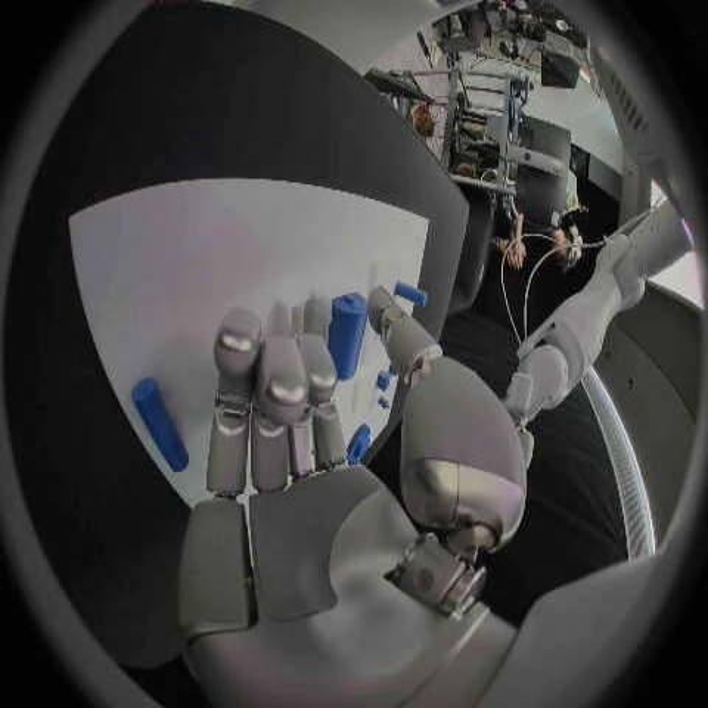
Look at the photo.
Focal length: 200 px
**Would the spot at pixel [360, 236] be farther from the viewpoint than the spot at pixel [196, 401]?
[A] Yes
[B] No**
A

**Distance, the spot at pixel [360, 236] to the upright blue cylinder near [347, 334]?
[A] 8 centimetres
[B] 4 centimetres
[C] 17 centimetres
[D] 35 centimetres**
A

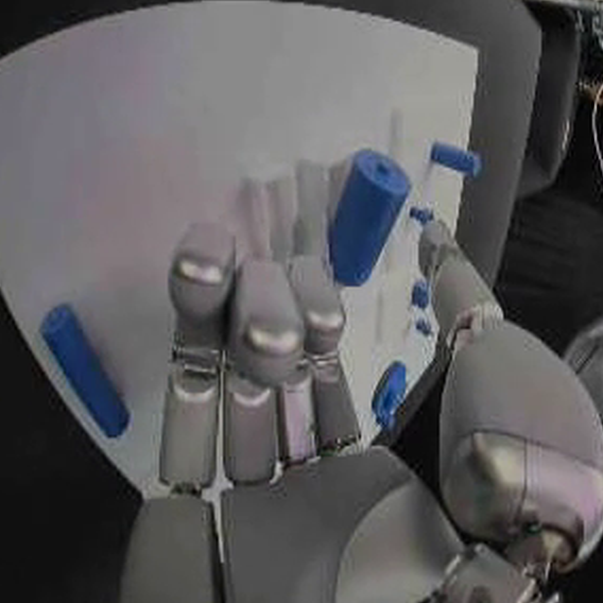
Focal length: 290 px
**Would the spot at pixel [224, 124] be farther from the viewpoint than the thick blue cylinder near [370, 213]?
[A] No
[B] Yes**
A

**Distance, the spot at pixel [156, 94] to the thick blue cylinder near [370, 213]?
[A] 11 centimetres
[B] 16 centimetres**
A

